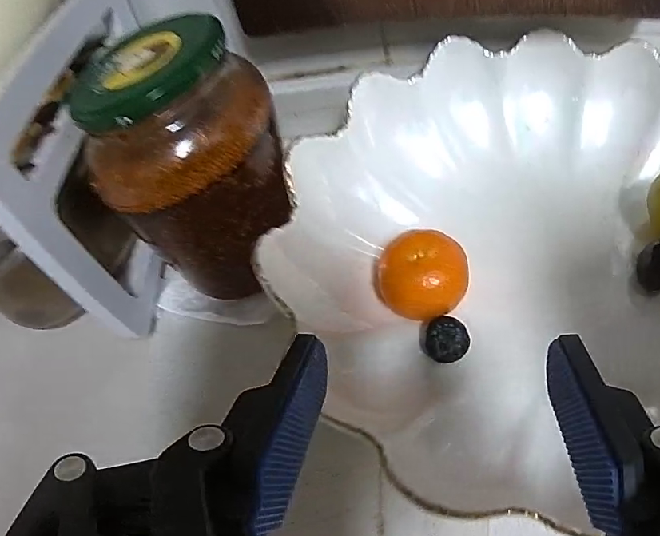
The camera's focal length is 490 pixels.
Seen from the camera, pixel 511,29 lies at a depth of 273 mm.
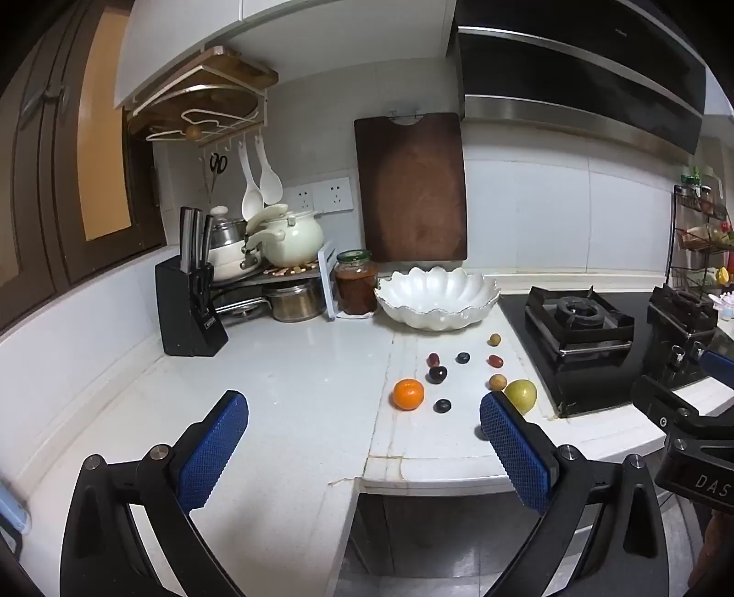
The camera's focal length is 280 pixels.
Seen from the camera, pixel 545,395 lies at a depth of 345 mm.
